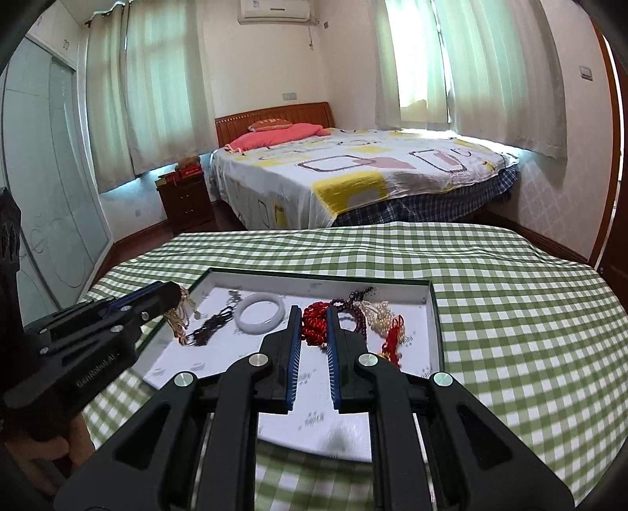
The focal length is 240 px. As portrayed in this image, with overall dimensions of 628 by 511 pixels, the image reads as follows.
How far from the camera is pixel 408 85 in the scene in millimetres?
1471

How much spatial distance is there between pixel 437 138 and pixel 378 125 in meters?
0.725

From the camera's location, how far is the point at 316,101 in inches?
99.11

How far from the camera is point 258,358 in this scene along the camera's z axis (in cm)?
7.7

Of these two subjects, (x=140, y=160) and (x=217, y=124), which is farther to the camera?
(x=217, y=124)

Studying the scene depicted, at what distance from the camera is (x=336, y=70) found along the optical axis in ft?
7.126

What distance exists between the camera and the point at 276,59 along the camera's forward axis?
2.072 m

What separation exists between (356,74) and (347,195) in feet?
7.212

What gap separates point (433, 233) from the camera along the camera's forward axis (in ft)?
1.519

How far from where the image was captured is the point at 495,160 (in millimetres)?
975

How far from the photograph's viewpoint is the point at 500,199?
1.262 metres

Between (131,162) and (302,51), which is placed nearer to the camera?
(131,162)

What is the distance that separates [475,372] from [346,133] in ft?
7.574

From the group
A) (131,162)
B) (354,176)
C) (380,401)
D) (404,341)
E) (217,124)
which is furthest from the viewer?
(217,124)

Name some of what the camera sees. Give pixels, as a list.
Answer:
- red knotted cord [314, 324]
- white bangle [260, 313]

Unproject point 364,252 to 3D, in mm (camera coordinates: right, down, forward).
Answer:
(81, -2, 390)

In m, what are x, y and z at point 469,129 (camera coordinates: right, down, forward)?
(1.047, -0.834, 1.228)

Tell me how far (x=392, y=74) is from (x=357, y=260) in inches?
78.09
